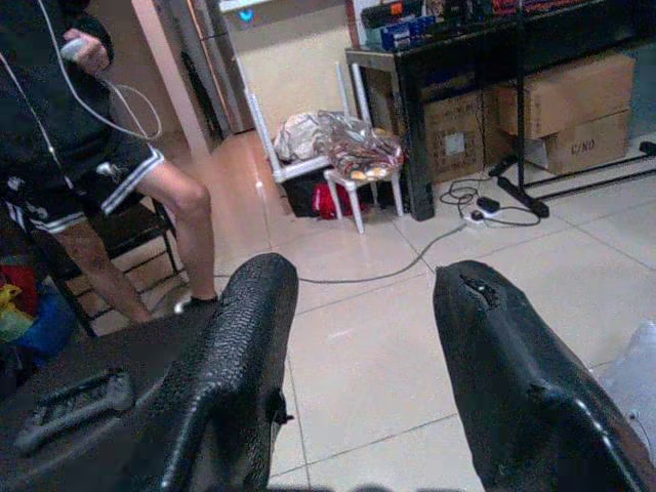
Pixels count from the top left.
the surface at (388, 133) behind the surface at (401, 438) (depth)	73cm
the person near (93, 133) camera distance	103cm
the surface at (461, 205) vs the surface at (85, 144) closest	the surface at (85, 144)
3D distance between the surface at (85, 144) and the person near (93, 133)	3cm
